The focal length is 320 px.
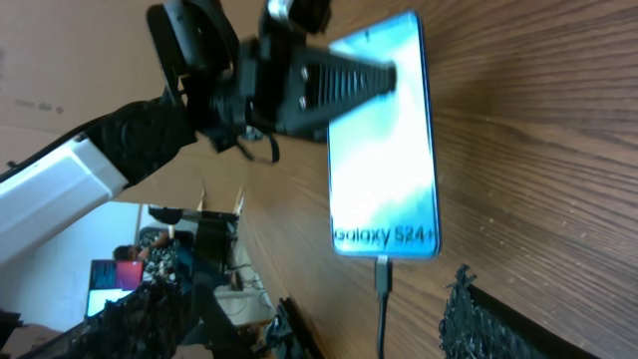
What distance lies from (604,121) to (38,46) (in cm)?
89.9

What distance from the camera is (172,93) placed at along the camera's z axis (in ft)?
0.887

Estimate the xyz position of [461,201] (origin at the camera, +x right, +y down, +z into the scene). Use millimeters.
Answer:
(133, 22, 296)

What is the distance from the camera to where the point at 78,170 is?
25.0 centimetres

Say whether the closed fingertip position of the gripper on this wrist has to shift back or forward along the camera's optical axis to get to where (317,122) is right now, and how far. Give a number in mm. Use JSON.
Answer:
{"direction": "forward", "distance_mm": 133}

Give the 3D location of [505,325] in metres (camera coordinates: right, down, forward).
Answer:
(0.039, 0.031, 0.066)

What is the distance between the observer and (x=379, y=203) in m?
0.210

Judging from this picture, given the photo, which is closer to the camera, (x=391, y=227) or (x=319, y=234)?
(x=391, y=227)

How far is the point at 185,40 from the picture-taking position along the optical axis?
10.52 inches

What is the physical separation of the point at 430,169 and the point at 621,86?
0.138 meters

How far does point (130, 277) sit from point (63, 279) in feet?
5.449

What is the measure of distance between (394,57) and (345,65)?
0.106ft

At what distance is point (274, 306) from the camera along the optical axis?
0.632 meters

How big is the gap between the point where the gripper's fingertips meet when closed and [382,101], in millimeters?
152

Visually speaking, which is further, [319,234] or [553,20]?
[319,234]

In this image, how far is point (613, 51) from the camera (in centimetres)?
21.1

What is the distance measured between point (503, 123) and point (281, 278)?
0.477 meters

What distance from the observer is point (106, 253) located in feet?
11.218

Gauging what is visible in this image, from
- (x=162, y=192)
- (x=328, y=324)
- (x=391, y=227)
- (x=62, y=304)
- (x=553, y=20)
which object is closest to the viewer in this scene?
(x=391, y=227)

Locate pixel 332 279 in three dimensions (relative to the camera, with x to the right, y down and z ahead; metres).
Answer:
(0.023, 0.146, 0.466)

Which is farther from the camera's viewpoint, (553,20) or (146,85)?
(146,85)

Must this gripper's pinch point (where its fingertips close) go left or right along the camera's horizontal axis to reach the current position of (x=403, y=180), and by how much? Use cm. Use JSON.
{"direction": "right", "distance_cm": 5.4}

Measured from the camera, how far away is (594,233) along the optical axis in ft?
0.680

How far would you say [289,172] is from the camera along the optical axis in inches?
25.60

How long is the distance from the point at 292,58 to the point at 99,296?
8.257 ft

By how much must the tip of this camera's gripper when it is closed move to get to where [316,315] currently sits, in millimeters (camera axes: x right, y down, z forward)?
(0, 173, 394)

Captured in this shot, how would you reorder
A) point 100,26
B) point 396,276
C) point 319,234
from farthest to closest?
point 100,26 > point 319,234 > point 396,276
